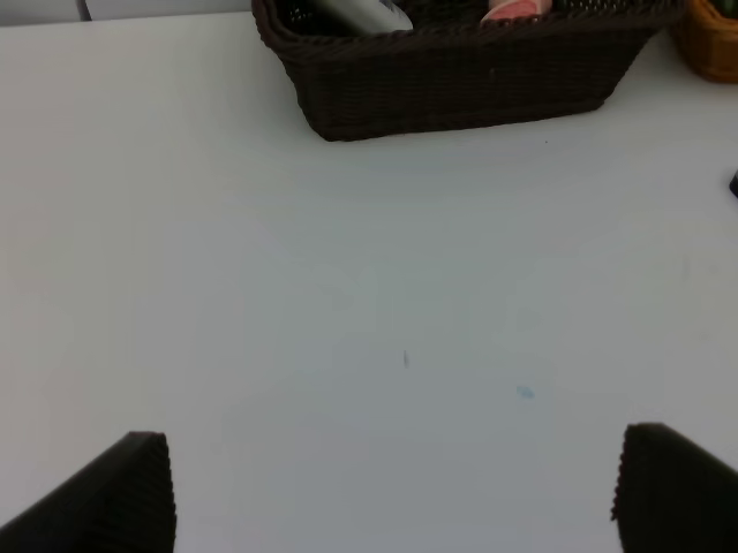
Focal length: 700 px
The dark brown basket at column 450, row 74 has a depth from the camera of 0.50 metres.
The left/right displacement of the dark brown basket at column 450, row 74 relative to the tool tip is 0.05 metres right.
Going by the hand-eye camera, the hand must shift toward the dark brown basket at column 450, row 74 up.
